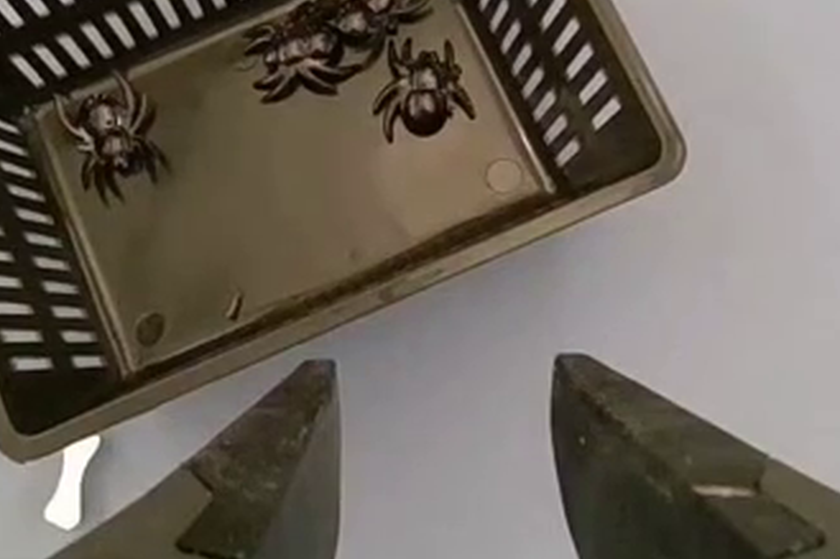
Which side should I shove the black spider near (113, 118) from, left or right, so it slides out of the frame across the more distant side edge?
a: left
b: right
a
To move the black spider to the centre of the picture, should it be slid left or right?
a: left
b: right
b
